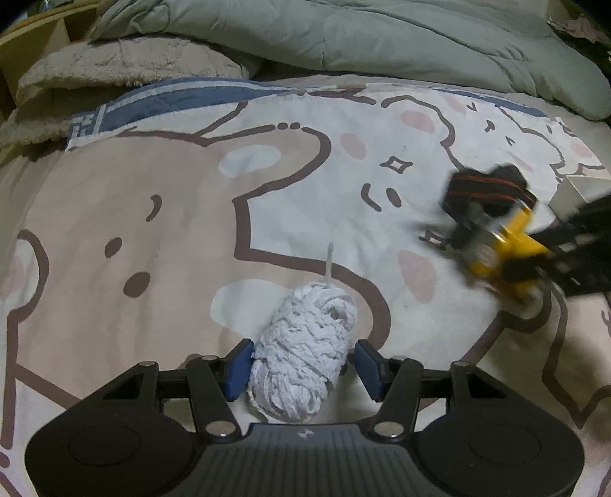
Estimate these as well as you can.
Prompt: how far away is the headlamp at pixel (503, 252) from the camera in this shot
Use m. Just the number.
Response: 0.164

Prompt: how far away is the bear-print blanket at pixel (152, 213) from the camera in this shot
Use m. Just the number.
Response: 0.223

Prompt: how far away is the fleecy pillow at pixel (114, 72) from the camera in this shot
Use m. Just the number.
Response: 0.256

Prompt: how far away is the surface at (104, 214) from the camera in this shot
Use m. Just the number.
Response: 0.215

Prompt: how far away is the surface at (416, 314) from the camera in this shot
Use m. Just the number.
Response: 0.183

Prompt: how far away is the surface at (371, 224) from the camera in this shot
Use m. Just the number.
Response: 0.228

